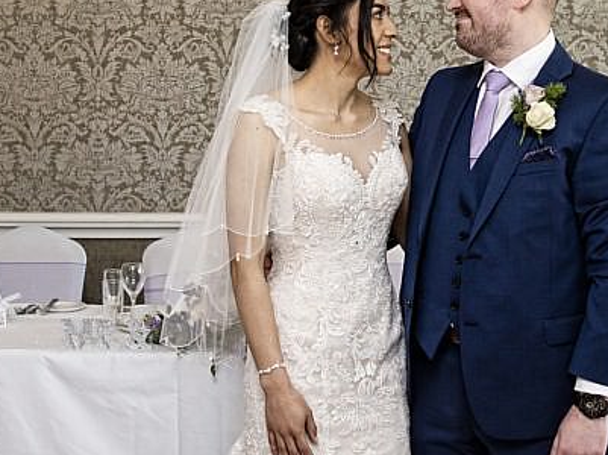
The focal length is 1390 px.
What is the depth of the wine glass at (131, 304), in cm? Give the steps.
Endpoints: (132, 262), (131, 343)
Physical span ≈ 22.8 cm
Span in the image = √((132 − 131)² + (343 − 262)²) = 81 px
Distance = focal length × physical span / span in the image = 1390 × 22.8 / 81 = 391.3 cm
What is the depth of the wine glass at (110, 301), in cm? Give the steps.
Endpoints: (111, 268), (114, 326)
Physical span ≈ 16.8 cm
Span in the image = √((114 − 111)² + (326 − 268)²) = 58 px
Distance = focal length × physical span / span in the image = 1390 × 16.8 / 58 = 402.6 cm
